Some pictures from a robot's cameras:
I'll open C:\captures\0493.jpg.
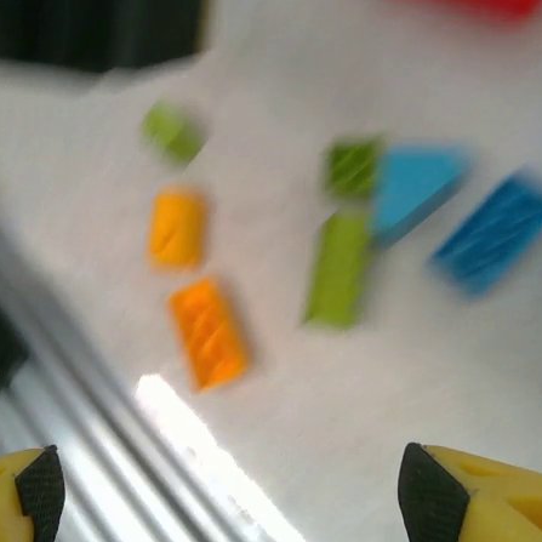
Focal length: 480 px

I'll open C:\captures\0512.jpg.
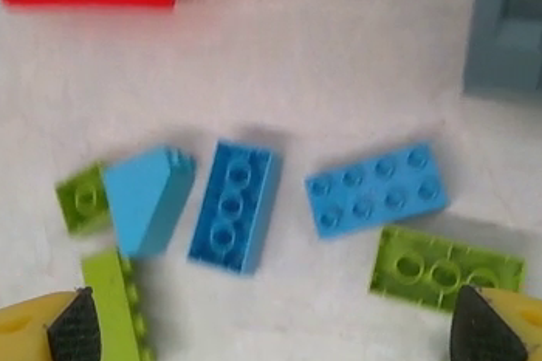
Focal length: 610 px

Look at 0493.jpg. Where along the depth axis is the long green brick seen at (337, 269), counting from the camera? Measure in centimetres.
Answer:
Approx. 26cm.
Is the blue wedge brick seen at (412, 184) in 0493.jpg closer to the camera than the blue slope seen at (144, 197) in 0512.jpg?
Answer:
Yes.
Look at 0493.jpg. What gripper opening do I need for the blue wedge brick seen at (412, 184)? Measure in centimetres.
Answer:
Approx. 5cm.
